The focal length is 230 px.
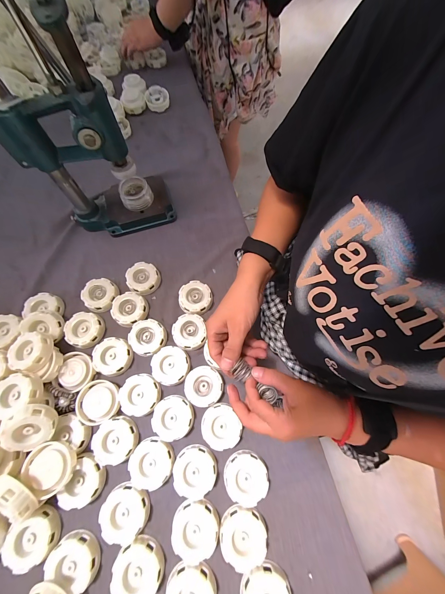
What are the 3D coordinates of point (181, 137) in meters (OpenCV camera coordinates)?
(-0.105, -0.407, 0.591)

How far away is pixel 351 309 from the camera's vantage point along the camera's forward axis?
0.693 ft

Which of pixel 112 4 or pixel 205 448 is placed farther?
pixel 112 4

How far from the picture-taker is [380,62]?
166 mm

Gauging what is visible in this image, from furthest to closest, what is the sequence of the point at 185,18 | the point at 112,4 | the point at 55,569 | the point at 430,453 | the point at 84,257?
the point at 112,4, the point at 185,18, the point at 84,257, the point at 55,569, the point at 430,453

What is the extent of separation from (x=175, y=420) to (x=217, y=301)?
21.1 centimetres

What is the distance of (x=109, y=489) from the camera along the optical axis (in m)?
0.339

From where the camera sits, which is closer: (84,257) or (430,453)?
(430,453)

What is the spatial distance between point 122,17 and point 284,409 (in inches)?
50.06

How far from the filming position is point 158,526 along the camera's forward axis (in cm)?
32.3

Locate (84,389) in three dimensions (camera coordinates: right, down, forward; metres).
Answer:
(-0.223, 0.150, 0.375)

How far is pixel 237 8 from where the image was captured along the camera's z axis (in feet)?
2.065

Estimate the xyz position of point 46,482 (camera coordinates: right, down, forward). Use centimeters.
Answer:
(-23.7, 24.9, 31.1)

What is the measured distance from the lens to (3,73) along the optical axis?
599 mm

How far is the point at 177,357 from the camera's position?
15.41 inches

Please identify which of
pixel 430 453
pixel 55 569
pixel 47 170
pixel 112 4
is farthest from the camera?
pixel 112 4

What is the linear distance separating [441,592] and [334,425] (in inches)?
37.06

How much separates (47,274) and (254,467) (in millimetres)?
504

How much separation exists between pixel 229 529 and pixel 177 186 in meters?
0.631

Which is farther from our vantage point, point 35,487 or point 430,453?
point 35,487

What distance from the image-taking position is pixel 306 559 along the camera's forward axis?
312 millimetres

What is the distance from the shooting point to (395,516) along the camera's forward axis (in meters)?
0.859

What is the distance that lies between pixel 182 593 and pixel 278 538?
0.136 m
